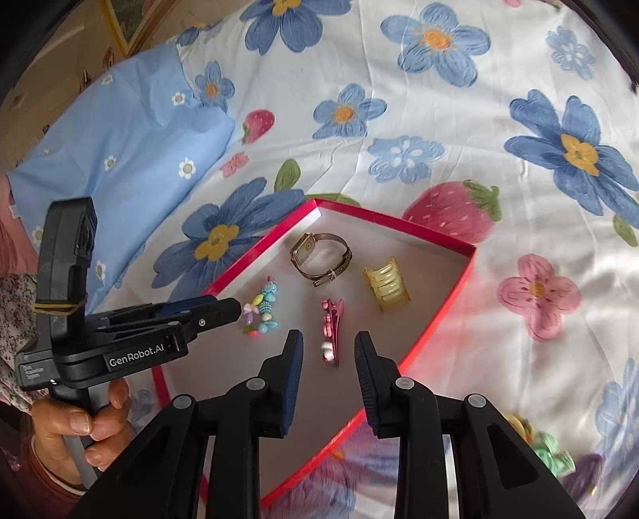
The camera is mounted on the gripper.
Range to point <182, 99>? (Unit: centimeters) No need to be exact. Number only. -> 51
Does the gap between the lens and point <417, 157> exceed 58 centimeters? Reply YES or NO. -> NO
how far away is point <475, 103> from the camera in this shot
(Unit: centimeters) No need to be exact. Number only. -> 27
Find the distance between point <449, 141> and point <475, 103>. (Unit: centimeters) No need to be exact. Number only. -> 10
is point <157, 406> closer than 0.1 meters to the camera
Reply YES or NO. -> NO
